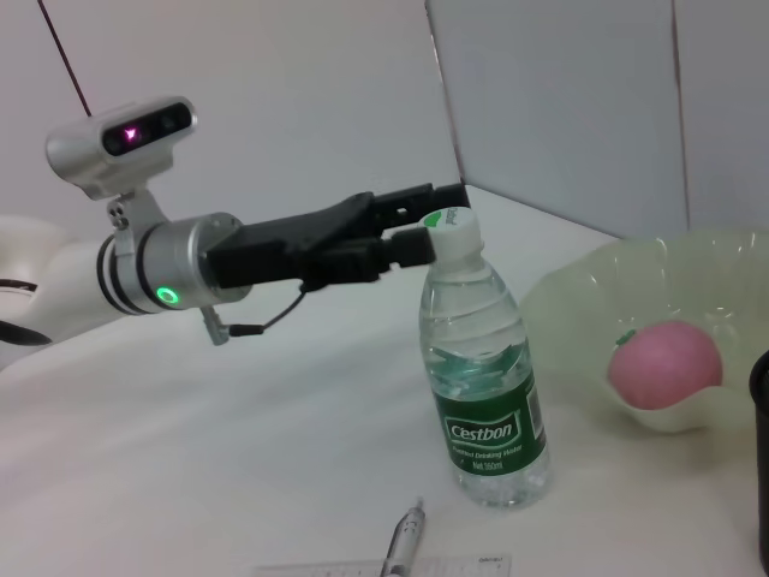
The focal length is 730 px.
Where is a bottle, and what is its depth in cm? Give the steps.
Position in the image: (487, 385)
Edge pixels: (426, 368), (529, 348)
Apparent size = sqrt((529 - 426)^2 + (368 - 348)^2) = 105 px
Real size ≈ 5.8 cm
Distance = focal length * real size / apparent size = 730 * 5.8 / 105 = 40.3 cm
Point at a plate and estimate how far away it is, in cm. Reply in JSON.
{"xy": [577, 289], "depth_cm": 55.4}
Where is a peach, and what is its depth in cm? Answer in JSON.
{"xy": [667, 361], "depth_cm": 43.3}
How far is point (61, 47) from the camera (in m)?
0.771
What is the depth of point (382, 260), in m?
0.383
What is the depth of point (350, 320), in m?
0.703
